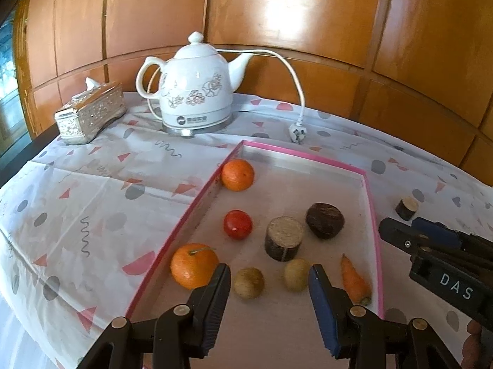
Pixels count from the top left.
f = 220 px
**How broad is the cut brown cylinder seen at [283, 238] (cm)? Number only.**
3.3

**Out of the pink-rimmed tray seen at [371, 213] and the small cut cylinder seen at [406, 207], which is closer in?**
pink-rimmed tray

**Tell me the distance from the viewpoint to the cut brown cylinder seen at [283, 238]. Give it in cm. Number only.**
19.0

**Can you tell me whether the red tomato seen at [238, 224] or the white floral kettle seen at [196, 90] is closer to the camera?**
red tomato

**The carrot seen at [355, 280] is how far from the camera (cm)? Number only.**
17.7

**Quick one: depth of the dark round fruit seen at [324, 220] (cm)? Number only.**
21.8

